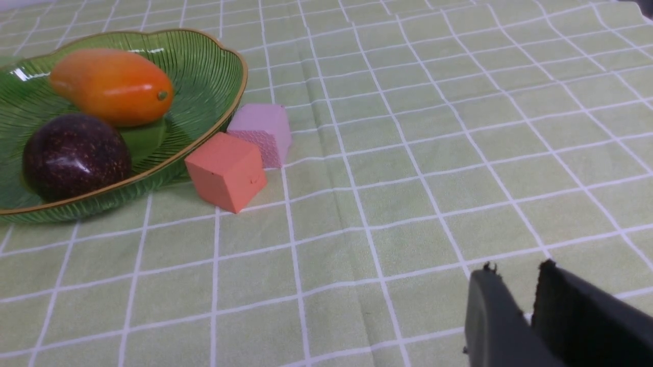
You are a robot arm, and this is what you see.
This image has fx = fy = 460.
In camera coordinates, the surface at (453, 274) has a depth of 265 mm.
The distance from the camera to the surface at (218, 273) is 280 mm.
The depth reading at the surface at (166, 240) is 304 mm.
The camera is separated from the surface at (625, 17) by 465 mm.
